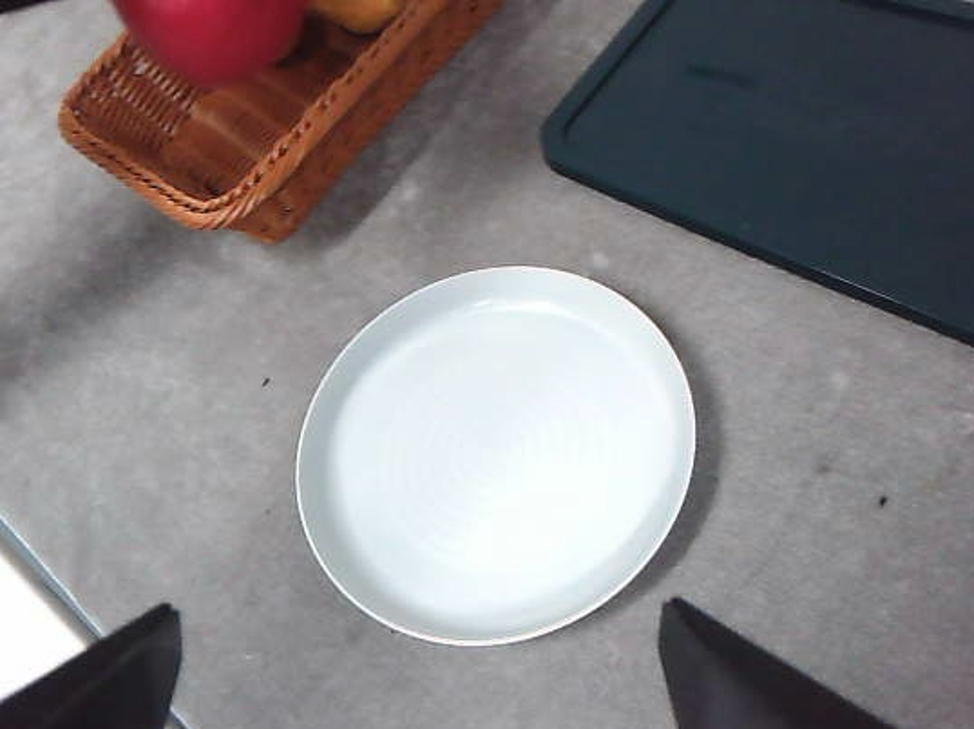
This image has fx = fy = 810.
**Question:** Do you need to move left to be aligned with the dark tray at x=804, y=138? Reply YES or NO.
**Answer:** NO

**Question:** How far would the fingers have to move in a straight line to touch the empty white plate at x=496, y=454? Report lengths in inches. Answer in a sentence.
**Answer:** The empty white plate is located 10.3 inches from the end effector's fingertips.

**Question:** how far sideways is the tomato from the tool tip
Report lengths in inches. Answer in a sentence.
**Answer:** The horizontal offset in the image from the tool tip to the tomato is 3.2 inches to the left.

**Question:** How far in front of the end effector tip, along its axis, is the dark tray? Report lengths in inches. Answer in a sentence.
**Answer:** Only counting the approach direction, the dark tray is forward of the fingertip plane by 12.4 inches.

**Question:** how far in front of the tool tip is the tomato, along the approach
Report lengths in inches. Answer in a sentence.
**Answer:** The forward distance from the fingertips along the gripper's pointing direction to the tomato is 9.9 inches.

